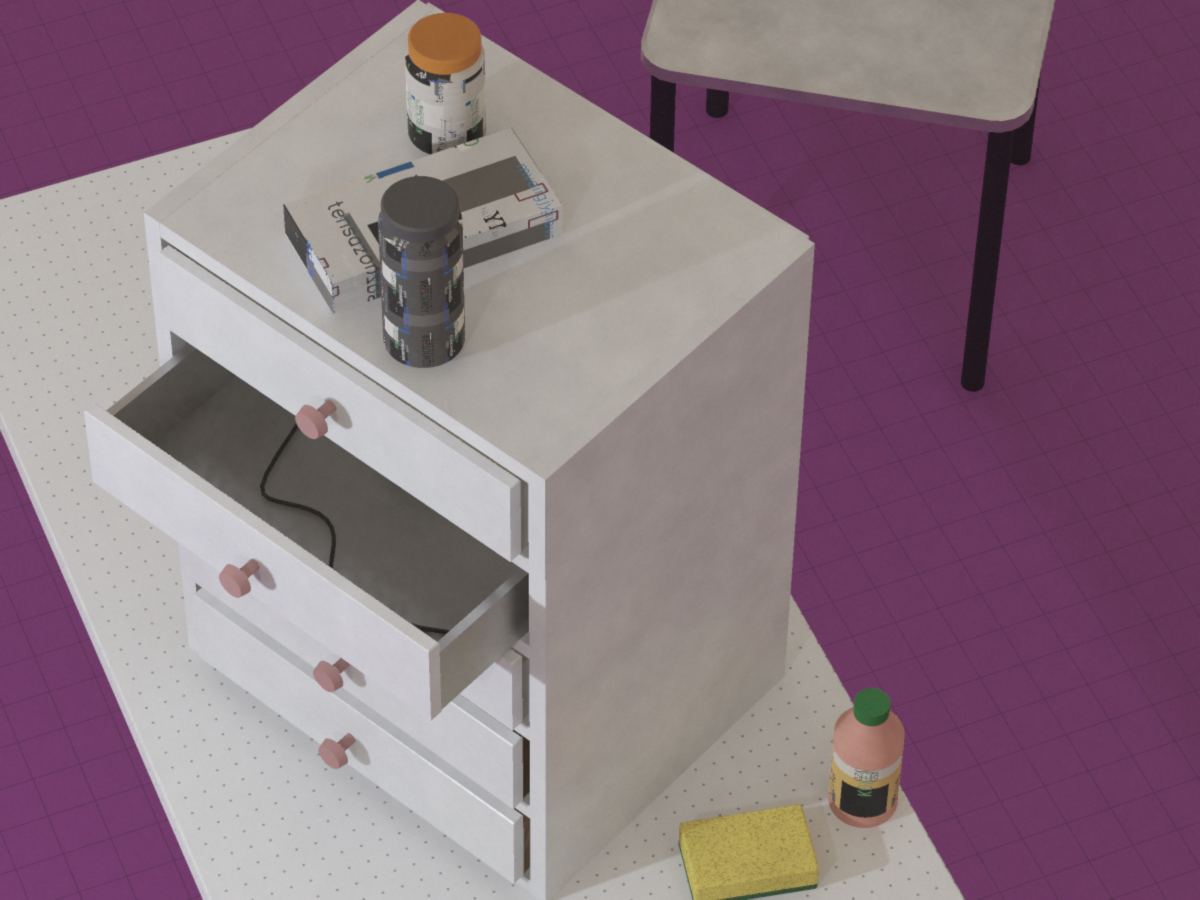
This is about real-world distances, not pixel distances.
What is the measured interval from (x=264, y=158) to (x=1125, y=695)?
1696mm

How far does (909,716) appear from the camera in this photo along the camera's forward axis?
4696 mm

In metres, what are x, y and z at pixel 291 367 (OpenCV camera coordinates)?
(-0.236, -0.063, 3.258)

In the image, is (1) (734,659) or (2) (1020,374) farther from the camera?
(2) (1020,374)

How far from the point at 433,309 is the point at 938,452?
188.2cm

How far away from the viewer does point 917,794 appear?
4.63 metres

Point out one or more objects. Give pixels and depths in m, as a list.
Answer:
- bottle (866,761): 3.522 m
- box (487,206): 3.256 m

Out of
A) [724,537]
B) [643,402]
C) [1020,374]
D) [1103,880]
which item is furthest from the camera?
[1020,374]

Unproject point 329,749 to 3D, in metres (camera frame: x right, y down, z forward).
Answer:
(-0.226, 0.250, 3.551)

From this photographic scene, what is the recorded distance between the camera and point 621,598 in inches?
131.51

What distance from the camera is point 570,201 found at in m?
3.31

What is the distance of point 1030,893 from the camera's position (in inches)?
178.93

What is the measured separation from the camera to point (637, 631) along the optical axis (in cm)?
339.8

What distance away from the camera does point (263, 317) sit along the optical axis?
3.25 m

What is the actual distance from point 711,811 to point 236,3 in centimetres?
209.4

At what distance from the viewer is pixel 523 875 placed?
3539mm

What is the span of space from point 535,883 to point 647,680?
205 mm

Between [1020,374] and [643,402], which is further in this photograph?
[1020,374]
